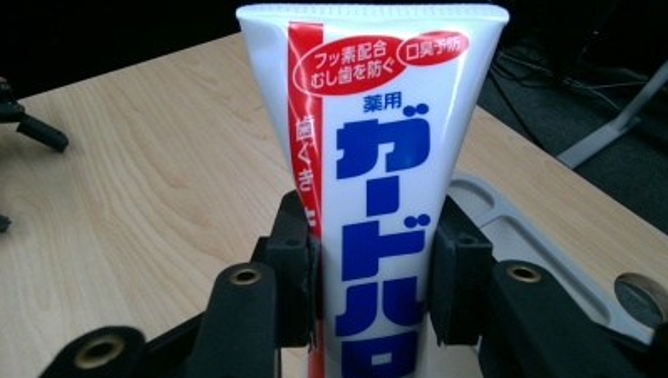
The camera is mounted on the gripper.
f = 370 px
If I'm looking through this camera, how far away is the toothpaste tube located at [374, 156] (centimeters)? Round it.
=> Somewhere near 8 cm.
Camera-to-surface at [317, 66] range (centimeters)? Round it.
=> Close to 7 cm.
Say the depth of the surface at [92, 275]. [centimeters] Round it.
=> It's about 29 cm away.
